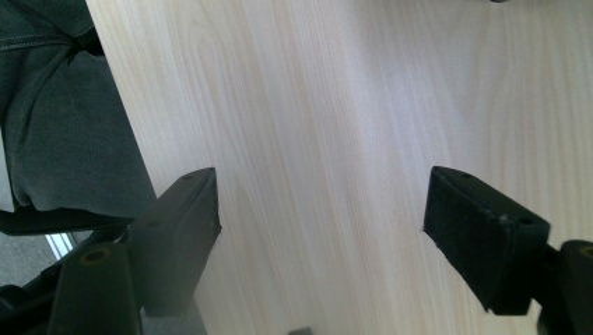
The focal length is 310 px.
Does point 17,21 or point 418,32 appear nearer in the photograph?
point 418,32

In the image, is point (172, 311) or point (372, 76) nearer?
point (172, 311)

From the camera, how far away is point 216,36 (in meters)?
0.210

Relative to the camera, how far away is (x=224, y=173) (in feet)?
0.772

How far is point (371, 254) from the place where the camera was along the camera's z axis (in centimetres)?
23.9

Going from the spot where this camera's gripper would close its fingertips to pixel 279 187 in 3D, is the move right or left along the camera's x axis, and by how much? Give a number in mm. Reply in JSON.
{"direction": "left", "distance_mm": 22}

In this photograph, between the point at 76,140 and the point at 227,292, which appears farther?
the point at 76,140

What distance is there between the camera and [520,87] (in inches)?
7.77

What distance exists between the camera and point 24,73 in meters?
0.323

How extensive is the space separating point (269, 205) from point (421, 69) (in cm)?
14.6

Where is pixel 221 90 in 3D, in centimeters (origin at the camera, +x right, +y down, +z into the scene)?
(-5.4, -5.6, 21.9)

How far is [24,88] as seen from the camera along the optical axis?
1.059 feet

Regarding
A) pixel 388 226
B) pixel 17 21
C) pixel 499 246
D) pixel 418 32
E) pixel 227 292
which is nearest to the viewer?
pixel 499 246

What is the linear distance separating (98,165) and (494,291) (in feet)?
1.199

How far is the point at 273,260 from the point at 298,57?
158mm

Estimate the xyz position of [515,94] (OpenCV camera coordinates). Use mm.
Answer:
(145, -48, 199)

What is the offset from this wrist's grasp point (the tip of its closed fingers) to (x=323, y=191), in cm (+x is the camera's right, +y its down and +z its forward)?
(1.2, 1.2, 11.8)

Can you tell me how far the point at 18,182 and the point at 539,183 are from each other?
502 mm

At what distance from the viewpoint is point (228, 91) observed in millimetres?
219

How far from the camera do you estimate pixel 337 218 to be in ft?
0.770

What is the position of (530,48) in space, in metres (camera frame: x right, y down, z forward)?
(0.149, -0.076, 0.191)

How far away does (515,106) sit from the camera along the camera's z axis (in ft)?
0.658

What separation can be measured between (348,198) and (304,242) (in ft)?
0.166

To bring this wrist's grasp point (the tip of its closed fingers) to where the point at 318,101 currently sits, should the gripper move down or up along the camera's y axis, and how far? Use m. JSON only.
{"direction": "up", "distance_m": 0.053}

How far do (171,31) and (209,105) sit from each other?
5.6cm

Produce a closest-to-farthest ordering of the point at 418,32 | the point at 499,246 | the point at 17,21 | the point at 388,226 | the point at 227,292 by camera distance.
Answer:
the point at 499,246, the point at 418,32, the point at 388,226, the point at 227,292, the point at 17,21

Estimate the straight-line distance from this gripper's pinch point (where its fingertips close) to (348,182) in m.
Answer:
0.118
